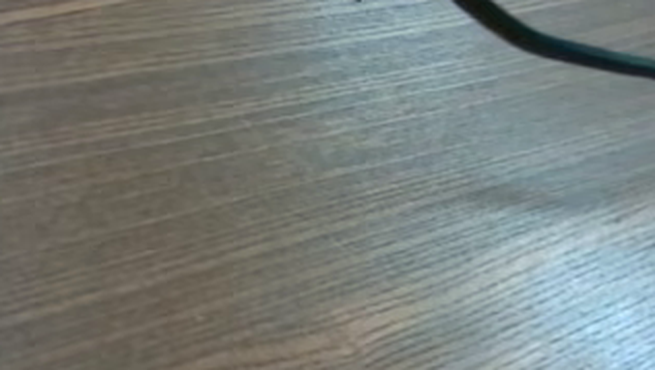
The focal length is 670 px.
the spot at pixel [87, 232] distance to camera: 195 mm
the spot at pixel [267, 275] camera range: 201 mm
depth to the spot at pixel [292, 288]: 201 mm
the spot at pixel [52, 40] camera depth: 216 mm
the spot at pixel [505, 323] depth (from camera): 210 mm
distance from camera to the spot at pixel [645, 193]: 241 mm
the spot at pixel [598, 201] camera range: 235 mm
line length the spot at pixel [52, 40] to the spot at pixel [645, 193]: 210 mm
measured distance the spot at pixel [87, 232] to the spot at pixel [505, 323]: 130 mm
